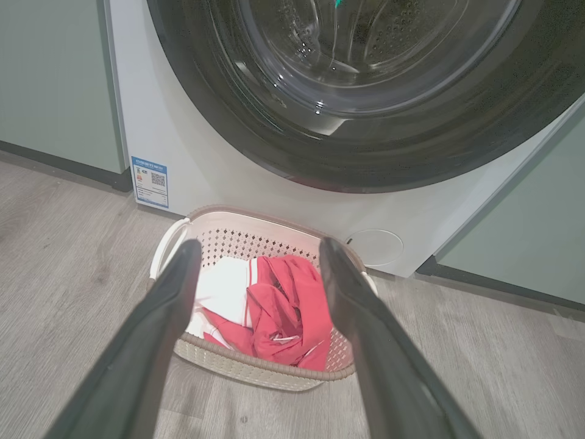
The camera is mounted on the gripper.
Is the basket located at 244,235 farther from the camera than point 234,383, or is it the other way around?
The basket located at 244,235.

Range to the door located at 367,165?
17.4in.

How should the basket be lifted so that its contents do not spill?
Hold it securely by its handles and keep it level.

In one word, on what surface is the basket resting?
Floor

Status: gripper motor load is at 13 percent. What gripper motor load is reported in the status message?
13 percent

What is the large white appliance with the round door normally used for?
Washing clothes

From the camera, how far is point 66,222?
22.9in.

